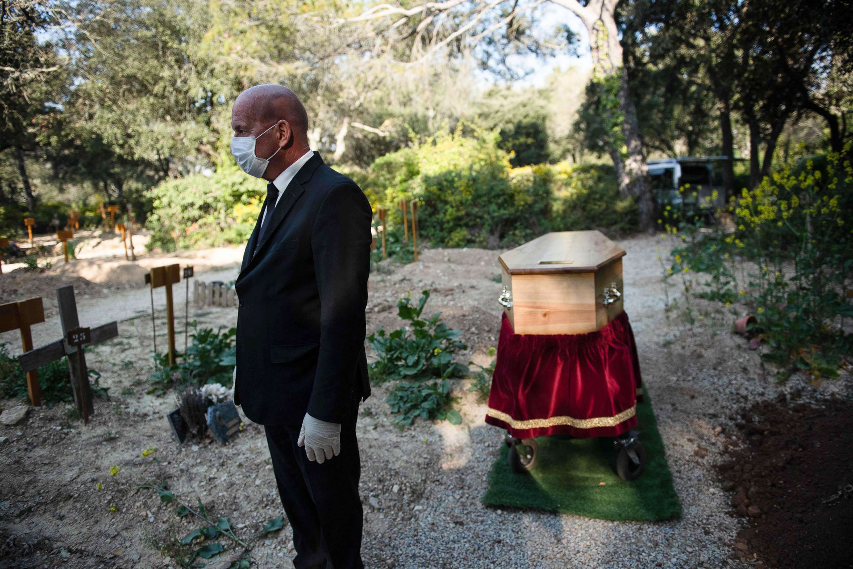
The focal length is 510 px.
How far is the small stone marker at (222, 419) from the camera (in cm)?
346.3
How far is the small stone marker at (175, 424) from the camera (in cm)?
339.8
